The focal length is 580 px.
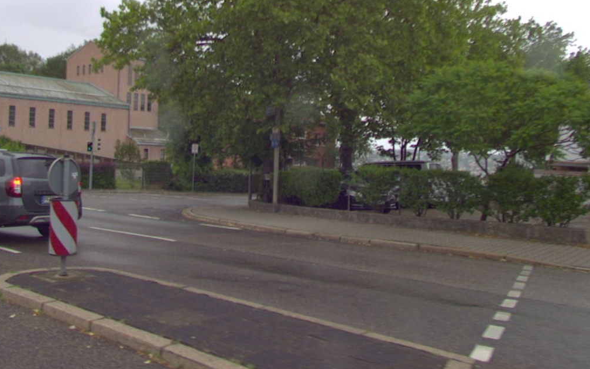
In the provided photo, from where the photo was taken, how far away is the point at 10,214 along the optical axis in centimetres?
912

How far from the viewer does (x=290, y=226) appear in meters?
14.3

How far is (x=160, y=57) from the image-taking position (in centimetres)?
1782

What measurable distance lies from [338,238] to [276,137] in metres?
5.50

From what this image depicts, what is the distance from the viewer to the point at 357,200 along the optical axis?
15575 millimetres

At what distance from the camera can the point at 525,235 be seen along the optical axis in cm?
1288

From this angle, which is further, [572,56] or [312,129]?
[572,56]

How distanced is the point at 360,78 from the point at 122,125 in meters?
62.9

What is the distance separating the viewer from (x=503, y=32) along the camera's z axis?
4491 cm

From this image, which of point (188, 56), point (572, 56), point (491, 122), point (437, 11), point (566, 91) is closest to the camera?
point (566, 91)

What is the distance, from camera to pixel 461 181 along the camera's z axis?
540 inches

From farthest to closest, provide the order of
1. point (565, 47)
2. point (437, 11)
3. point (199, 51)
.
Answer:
point (565, 47)
point (437, 11)
point (199, 51)

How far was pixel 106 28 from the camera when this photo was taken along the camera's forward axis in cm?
1654

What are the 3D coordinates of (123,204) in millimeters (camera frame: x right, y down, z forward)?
(-6792, 771, 22558)

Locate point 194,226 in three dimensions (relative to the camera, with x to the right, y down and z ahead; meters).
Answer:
(-2.51, 1.02, 14.36)

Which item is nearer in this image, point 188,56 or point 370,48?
point 370,48

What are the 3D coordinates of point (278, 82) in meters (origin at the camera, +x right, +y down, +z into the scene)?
(-0.49, -2.90, 16.98)

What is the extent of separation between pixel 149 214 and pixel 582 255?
11532 mm

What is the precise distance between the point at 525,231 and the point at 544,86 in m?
2.92

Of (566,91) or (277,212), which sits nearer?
(566,91)

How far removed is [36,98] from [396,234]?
2392 inches

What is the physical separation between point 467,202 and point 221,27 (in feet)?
28.6

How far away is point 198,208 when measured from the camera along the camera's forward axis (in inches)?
845
